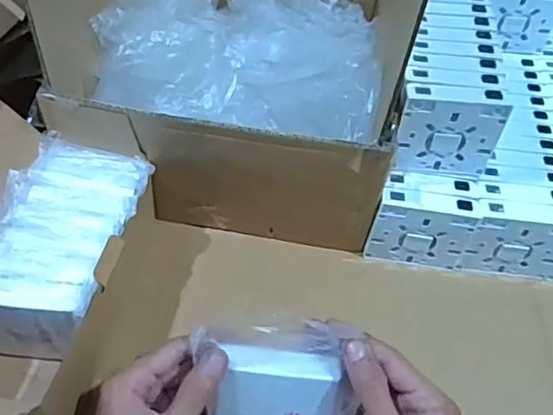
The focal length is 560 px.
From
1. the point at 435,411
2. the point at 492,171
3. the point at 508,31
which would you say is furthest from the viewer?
the point at 508,31

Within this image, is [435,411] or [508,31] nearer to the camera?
[435,411]

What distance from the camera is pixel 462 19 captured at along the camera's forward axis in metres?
0.532

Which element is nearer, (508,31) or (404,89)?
(404,89)

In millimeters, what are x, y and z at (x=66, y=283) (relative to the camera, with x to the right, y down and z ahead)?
(-155, 53, 414)

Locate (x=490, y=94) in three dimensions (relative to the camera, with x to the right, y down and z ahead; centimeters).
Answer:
(17.7, -9.7, 46.8)

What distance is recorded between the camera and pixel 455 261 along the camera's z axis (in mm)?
558

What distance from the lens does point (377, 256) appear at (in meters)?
0.564

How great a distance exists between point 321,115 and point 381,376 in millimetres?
227

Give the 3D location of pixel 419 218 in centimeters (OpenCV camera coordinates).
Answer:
(12.5, 0.5, 51.4)

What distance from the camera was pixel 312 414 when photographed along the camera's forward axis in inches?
16.47

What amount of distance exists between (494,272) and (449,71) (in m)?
0.203

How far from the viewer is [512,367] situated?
0.520 m

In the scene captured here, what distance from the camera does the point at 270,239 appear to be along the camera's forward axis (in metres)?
0.574

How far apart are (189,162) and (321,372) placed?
210mm

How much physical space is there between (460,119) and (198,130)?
222 millimetres

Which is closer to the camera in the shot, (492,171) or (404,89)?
(404,89)

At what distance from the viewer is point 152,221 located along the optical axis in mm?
557

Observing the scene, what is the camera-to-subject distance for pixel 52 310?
0.407 meters

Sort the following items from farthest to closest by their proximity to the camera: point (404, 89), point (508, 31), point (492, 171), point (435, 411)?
point (508, 31), point (492, 171), point (404, 89), point (435, 411)

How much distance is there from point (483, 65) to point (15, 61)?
1.529ft

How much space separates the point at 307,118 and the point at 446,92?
120 mm

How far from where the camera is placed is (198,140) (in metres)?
0.471
